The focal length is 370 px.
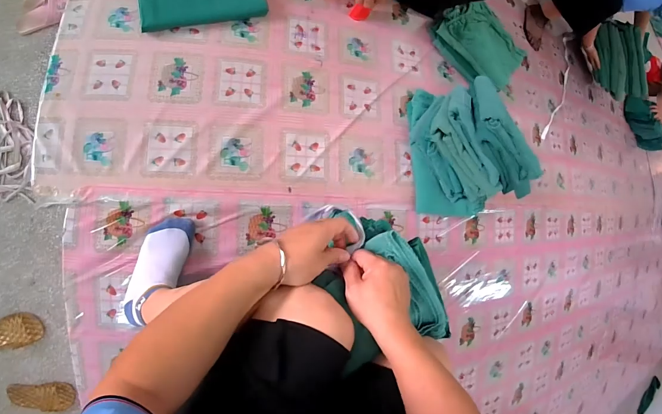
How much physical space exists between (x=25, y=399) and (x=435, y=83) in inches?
59.64

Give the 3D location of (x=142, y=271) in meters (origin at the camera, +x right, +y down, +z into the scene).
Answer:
(-0.341, 0.119, 0.597)

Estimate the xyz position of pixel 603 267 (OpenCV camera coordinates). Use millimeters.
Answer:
(1321, 305, 1400)

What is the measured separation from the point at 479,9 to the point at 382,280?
0.97 meters

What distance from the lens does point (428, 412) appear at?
0.34 meters

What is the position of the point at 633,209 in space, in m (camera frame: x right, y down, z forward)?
(1.810, 0.035, 1.641)

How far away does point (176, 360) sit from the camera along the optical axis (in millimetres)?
275

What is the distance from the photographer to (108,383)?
9.76 inches

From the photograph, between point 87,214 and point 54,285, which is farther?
point 54,285

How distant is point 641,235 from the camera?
171.1 centimetres

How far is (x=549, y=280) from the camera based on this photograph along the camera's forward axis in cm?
116.0

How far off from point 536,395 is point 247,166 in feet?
4.32

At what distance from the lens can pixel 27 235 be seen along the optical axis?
2.413 feet

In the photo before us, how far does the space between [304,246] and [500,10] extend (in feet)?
4.28

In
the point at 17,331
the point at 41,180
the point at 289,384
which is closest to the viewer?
the point at 289,384

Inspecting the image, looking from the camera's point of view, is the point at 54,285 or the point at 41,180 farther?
the point at 54,285

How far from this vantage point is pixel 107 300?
0.61 m

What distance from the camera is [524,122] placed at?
3.734ft

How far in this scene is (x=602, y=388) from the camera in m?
1.43

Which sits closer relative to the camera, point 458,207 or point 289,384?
point 289,384

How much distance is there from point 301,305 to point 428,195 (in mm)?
596

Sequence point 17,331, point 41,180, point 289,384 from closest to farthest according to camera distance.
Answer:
point 289,384 < point 41,180 < point 17,331

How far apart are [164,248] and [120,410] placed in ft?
1.48
